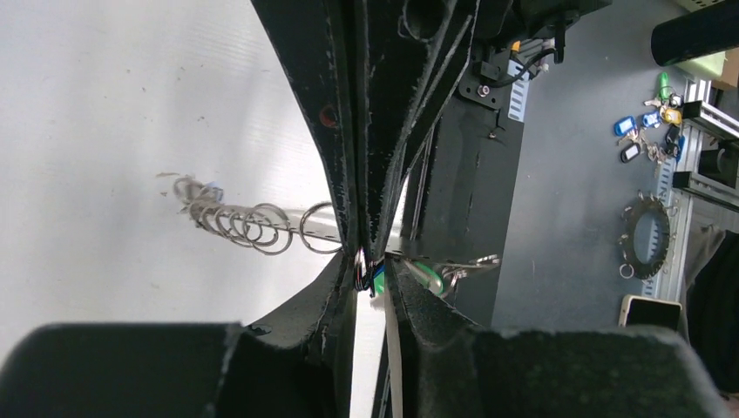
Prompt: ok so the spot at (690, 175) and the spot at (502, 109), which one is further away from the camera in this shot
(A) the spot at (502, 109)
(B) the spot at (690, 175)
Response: B

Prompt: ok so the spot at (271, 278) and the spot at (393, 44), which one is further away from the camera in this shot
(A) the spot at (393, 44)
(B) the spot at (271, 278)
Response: B

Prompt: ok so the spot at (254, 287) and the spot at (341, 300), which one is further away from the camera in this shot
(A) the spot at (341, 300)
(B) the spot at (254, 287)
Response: B

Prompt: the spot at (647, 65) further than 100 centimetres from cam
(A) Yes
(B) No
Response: B

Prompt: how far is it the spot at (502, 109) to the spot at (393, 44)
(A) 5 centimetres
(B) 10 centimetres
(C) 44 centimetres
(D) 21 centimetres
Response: C

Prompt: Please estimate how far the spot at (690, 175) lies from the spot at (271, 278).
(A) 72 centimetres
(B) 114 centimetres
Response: A

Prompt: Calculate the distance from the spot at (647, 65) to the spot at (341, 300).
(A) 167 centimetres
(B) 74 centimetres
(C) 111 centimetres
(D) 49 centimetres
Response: B

